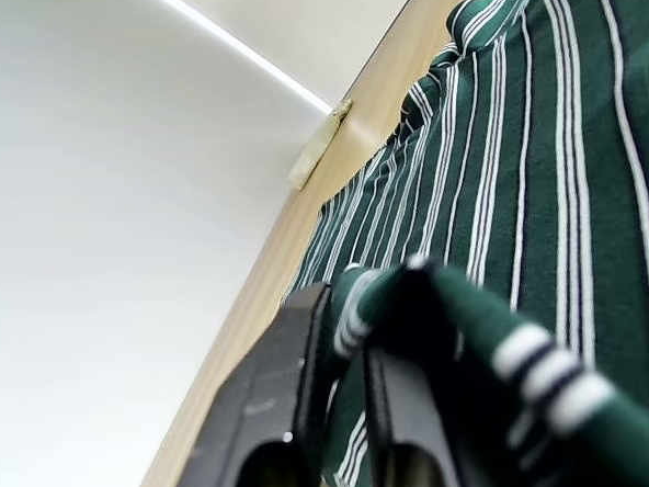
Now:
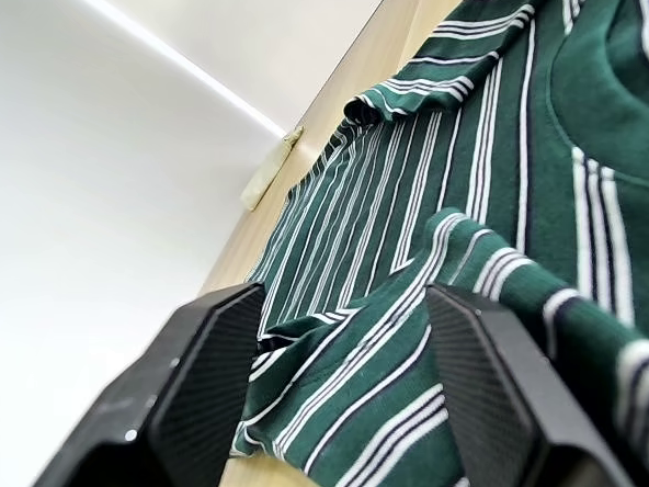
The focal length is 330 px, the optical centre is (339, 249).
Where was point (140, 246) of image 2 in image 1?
[197, 227]
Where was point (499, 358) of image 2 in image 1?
on the gripper
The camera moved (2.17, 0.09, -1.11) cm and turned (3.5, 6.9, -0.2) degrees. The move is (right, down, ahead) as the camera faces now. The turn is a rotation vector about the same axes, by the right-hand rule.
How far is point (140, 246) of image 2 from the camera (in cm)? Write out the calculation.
In image 1: (197, 227)
Lens distortion: small
Without the rotation = (197, 227) rotated by (-3.5, -6.9, 0.2) degrees = (148, 246)
Parallax in x = 148 - 140 = 8 px, too small to triangulate
Depth by eye ≈ 71.7 cm
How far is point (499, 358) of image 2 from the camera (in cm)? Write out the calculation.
In image 1: it moves with the camera, so can't triangulate
Depth by eye ≈ 6.0 cm
